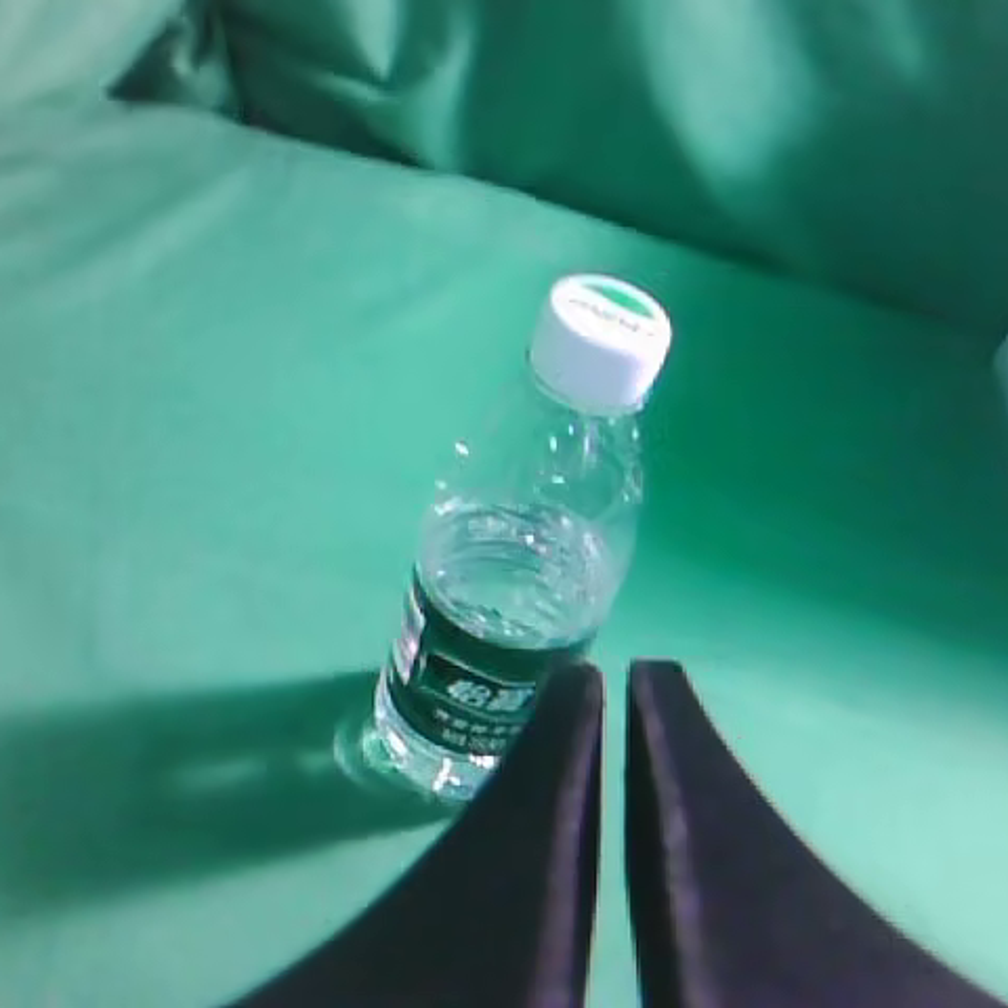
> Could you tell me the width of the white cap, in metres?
0.030 m
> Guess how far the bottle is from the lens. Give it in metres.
0.276 m
